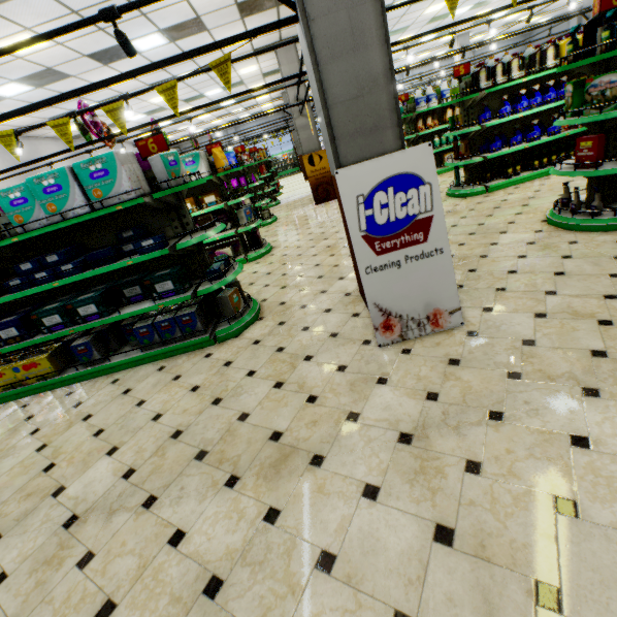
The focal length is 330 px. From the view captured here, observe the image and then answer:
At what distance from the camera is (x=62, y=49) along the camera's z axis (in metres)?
6.66

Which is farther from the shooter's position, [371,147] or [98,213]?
[98,213]

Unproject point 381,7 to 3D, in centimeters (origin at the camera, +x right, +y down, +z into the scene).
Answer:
(61, -251, 270)

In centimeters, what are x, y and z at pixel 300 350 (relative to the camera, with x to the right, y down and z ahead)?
(-8, 45, 362)

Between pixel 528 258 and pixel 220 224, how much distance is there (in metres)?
3.88

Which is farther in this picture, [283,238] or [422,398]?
[283,238]

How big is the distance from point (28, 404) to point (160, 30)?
25.8 feet

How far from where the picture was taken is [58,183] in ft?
11.3

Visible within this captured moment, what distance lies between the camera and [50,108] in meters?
9.88

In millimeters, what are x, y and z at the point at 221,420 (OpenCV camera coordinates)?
(-777, 997, 2976)

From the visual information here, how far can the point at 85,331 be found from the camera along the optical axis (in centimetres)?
465

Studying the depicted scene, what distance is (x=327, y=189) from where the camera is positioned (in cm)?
1152

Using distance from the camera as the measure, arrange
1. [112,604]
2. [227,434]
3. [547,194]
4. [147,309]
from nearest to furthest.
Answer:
[112,604] → [227,434] → [147,309] → [547,194]

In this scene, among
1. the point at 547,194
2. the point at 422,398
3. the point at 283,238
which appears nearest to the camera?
the point at 422,398

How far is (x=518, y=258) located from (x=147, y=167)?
188 inches

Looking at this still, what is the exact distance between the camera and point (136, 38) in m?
7.18

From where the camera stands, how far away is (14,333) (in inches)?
164

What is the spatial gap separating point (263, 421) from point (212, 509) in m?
0.75

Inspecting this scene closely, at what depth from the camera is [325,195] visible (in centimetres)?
1157

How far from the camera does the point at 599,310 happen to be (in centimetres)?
284

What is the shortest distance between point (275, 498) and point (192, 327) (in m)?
2.64

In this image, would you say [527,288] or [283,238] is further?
[283,238]

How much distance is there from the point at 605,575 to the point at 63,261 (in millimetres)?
5091
